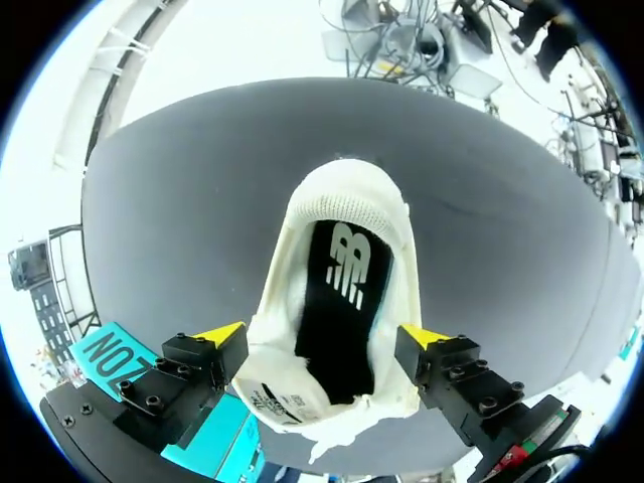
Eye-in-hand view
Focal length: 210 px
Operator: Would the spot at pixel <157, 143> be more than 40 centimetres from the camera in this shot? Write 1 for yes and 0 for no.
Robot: 0
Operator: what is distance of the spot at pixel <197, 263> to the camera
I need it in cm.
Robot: Approximately 21.2 centimetres.
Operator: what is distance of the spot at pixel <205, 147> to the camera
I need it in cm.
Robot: Approximately 18.9 centimetres.
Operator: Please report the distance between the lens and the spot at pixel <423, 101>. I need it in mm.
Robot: Approximately 152 millimetres.
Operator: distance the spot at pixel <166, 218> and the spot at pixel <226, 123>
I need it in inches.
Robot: Approximately 5.4 inches.
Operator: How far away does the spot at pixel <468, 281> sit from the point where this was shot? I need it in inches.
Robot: Approximately 6.8 inches.
